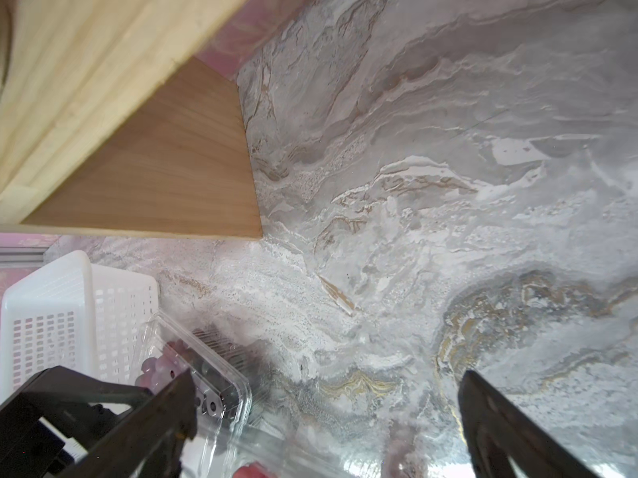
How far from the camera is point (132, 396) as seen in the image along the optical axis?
0.169 m

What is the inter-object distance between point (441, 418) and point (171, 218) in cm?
27.4

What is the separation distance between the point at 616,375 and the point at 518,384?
54 millimetres

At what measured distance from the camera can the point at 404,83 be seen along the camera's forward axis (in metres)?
0.248

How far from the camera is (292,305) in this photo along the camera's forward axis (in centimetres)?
30.2

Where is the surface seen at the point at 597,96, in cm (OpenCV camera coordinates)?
(19.1, -9.1, 18.0)

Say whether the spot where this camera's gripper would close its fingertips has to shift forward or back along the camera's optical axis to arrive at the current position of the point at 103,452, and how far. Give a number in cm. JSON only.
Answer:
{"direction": "back", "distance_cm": 3.0}

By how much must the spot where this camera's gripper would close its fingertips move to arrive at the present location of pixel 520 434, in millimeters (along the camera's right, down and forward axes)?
(50, -2, -26)

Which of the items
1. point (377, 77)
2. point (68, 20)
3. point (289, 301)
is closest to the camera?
point (68, 20)

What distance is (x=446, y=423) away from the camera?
0.723 feet

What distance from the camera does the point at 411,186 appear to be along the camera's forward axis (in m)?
0.241

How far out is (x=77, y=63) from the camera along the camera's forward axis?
0.087 metres

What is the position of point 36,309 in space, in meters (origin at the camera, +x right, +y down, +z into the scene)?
(-0.530, 0.124, 0.513)

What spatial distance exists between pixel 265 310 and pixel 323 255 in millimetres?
100

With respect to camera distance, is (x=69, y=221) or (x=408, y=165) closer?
(x=69, y=221)

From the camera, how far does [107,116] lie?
0.307 ft

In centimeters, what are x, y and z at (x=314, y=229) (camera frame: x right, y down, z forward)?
(-0.5, -1.0, 29.1)

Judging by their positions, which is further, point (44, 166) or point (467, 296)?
point (467, 296)

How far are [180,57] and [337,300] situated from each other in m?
0.231

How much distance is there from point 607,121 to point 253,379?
1.273 feet

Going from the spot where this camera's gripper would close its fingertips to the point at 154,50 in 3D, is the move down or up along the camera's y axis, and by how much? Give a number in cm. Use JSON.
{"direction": "up", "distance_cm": 9.9}

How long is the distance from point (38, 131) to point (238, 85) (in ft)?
0.983

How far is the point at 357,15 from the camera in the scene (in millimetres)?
274

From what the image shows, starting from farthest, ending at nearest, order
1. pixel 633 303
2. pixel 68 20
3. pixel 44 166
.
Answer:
pixel 633 303 → pixel 44 166 → pixel 68 20

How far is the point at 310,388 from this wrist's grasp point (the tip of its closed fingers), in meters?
0.214

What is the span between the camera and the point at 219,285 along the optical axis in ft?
1.190

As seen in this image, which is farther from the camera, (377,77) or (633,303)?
(377,77)
